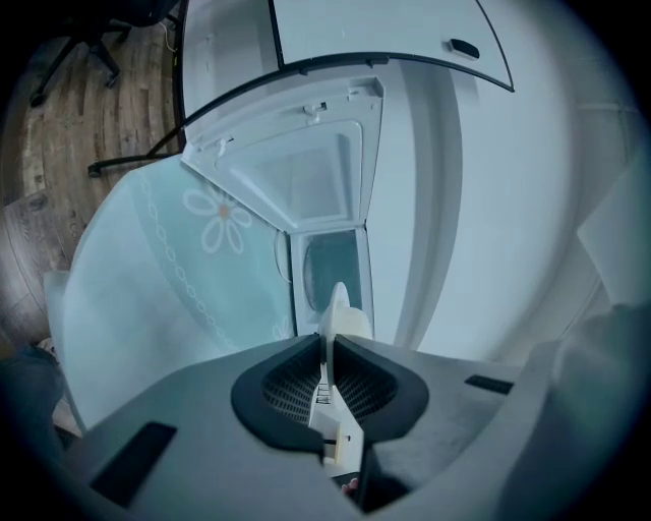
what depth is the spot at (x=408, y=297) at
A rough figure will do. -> 1019 millimetres
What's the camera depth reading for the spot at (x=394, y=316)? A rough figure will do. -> 1122 millimetres
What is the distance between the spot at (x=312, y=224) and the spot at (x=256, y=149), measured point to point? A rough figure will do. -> 279 millimetres
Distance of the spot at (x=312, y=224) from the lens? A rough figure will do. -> 425 millimetres
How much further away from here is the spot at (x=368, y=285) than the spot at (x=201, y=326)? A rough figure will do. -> 262 millimetres
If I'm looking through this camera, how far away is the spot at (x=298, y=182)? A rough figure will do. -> 249 millimetres
